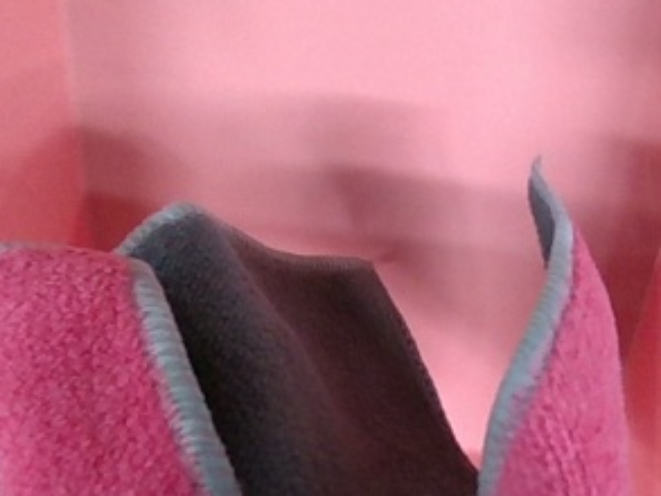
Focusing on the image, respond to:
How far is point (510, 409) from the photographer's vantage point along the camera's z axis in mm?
161

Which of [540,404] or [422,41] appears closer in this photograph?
[540,404]

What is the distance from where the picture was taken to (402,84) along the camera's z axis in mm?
307

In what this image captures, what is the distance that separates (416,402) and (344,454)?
0.115 feet

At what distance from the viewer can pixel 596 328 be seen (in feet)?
0.560

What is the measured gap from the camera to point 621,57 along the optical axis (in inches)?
11.55

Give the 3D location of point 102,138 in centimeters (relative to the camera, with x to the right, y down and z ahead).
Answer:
(-7.8, -3.7, 32.9)

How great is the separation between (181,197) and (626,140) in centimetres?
16.3

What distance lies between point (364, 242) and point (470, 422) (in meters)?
0.100

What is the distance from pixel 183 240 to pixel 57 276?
0.048 metres

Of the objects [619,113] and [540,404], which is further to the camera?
[619,113]

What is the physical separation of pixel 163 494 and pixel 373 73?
17.9cm

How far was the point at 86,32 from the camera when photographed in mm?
311

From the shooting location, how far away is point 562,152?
31.2cm

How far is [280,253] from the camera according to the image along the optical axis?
0.297m

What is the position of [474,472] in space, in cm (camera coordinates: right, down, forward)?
(3.8, 5.9, 22.5)

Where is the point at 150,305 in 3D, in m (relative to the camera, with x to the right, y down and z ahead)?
(-0.037, 0.012, 0.191)

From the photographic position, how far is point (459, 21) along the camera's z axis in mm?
294

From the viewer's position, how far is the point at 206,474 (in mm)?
171

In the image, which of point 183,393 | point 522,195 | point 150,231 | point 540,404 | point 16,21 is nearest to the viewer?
point 540,404

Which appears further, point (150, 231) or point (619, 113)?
point (619, 113)

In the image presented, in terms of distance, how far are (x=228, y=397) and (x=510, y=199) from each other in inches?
6.00

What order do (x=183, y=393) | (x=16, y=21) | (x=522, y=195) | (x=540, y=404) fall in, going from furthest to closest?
(x=522, y=195), (x=16, y=21), (x=183, y=393), (x=540, y=404)
